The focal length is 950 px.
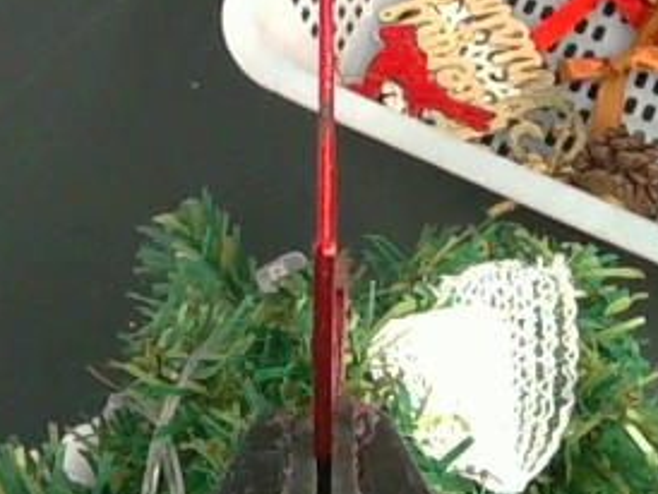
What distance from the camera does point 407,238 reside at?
46.3 cm

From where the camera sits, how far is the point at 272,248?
0.47 metres

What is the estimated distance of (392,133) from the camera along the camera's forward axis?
14.41 inches

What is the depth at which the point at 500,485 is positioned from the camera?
0.622 feet

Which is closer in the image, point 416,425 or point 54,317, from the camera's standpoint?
point 416,425

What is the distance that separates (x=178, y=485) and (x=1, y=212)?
330 mm

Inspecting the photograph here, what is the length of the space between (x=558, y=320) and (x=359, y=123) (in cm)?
17.8

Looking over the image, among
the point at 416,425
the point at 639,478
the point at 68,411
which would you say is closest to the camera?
the point at 416,425

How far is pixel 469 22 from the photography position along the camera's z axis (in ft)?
1.58

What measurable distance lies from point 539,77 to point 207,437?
0.32 metres

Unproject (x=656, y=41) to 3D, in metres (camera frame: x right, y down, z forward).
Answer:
(0.166, -0.104, 0.468)

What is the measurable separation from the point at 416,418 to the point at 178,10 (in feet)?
1.23

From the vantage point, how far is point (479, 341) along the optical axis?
0.651 feet

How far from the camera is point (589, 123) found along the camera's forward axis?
463 mm

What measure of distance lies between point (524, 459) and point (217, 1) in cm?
37.4

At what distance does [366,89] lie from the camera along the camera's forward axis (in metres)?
0.47

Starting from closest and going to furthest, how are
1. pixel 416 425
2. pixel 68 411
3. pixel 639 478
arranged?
pixel 416 425 → pixel 639 478 → pixel 68 411

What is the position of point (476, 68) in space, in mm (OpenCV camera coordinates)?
(75, -91, 473)

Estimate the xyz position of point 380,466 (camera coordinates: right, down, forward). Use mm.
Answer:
(4, 18, 81)

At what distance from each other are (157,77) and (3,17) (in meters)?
0.10

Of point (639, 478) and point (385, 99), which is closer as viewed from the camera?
point (639, 478)

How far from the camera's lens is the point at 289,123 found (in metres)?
0.48
